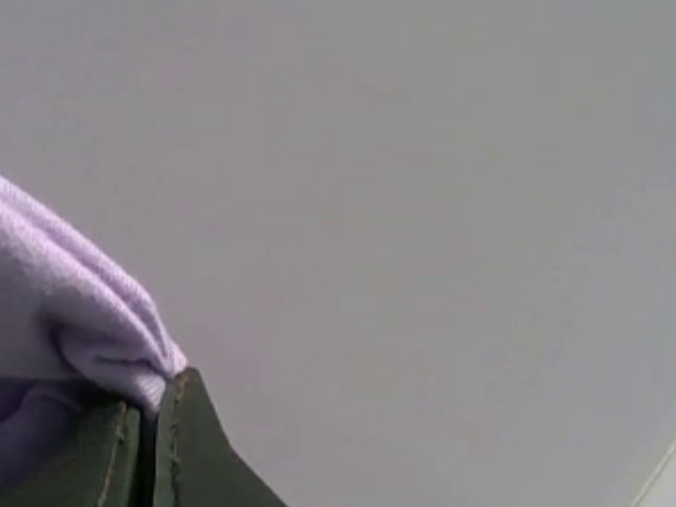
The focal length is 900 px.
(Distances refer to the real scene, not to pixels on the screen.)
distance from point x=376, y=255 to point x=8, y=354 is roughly 32.7 cm
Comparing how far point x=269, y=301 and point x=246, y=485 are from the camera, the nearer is point x=246, y=485.
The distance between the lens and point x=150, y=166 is 38.1 cm.
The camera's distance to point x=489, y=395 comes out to 49.4 cm.
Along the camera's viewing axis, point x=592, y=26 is 48.4 cm out.
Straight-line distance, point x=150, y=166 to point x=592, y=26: 24.4 cm.
